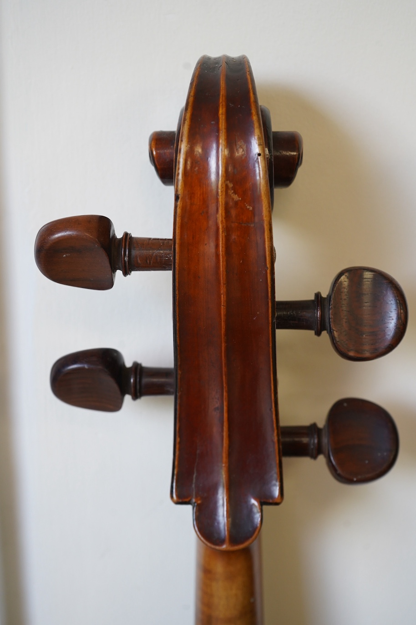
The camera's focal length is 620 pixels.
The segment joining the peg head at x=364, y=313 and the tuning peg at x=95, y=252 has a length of 11.4 cm.
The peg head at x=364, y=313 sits 25.8 cm from the camera.
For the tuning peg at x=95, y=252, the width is 3.0 cm.
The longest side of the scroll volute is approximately 19.3 cm.
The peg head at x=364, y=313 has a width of 3.3 cm.
